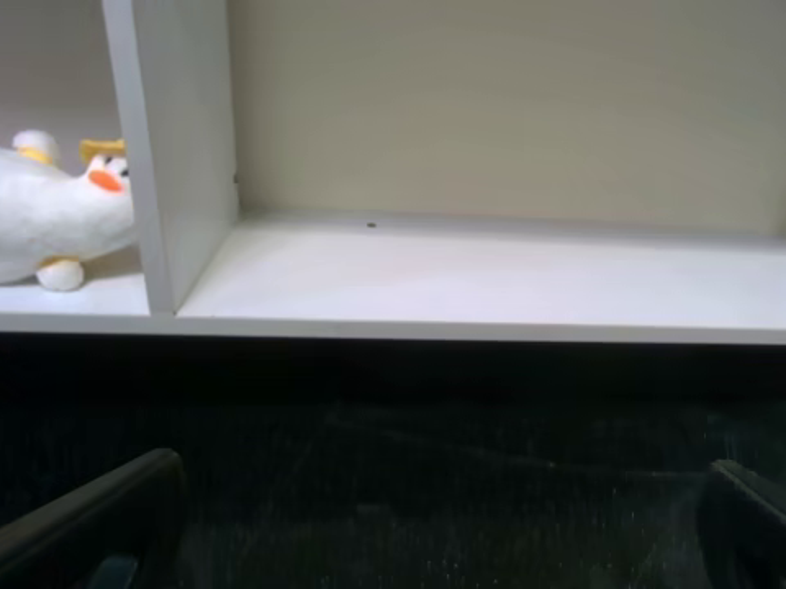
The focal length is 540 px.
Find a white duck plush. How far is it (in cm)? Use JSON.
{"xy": [22, 220], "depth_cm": 28.7}
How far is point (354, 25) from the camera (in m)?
0.42
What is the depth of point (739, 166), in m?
0.50
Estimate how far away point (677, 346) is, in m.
0.51
